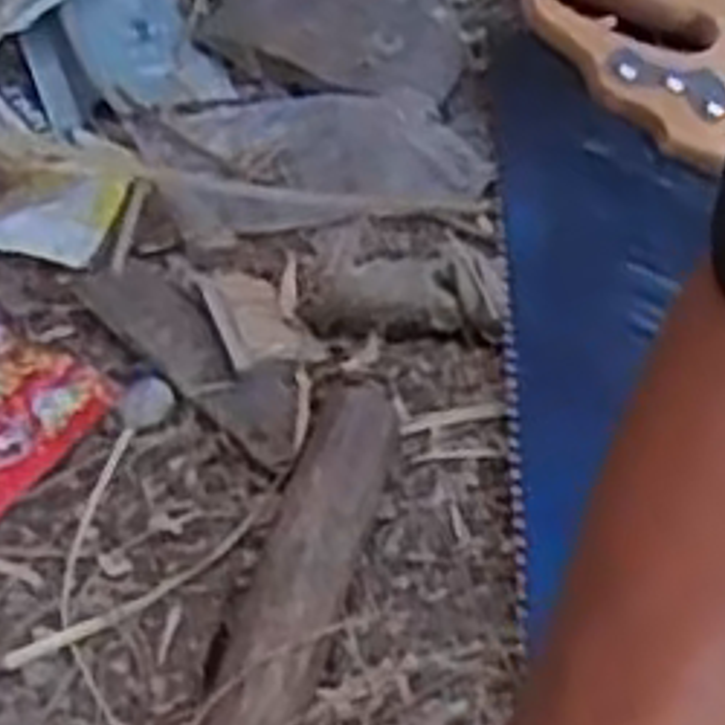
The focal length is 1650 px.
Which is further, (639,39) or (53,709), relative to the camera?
(639,39)

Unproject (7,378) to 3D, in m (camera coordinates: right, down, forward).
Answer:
(-0.149, 0.006, 0.702)

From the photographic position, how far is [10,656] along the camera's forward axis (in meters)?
0.603

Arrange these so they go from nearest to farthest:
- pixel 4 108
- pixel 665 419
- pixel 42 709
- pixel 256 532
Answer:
pixel 665 419 < pixel 42 709 < pixel 256 532 < pixel 4 108

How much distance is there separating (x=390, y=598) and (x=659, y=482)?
288 mm

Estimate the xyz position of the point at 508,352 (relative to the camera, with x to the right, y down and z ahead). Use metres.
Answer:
(0.062, -0.004, 0.705)

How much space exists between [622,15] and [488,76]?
0.089 metres

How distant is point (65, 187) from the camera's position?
30.32 inches

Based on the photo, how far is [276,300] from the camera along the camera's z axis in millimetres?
726

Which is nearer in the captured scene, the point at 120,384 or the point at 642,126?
the point at 120,384

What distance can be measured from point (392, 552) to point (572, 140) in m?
0.251

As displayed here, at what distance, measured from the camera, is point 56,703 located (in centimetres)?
59.2

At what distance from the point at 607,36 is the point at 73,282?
31.4 cm

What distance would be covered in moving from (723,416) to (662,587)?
0.124ft

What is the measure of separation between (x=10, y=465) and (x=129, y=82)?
22.7 cm

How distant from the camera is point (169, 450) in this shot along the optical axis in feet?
2.200

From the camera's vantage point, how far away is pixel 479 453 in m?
0.672

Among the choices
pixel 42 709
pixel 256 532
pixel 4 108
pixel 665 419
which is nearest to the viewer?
pixel 665 419

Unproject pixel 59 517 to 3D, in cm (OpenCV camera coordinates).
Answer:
(-11.8, 6.0, 65.4)

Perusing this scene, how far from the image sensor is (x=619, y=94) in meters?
0.820

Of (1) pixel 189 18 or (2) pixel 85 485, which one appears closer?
(2) pixel 85 485

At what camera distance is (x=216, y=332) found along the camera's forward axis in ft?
2.314

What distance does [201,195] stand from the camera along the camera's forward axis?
767mm
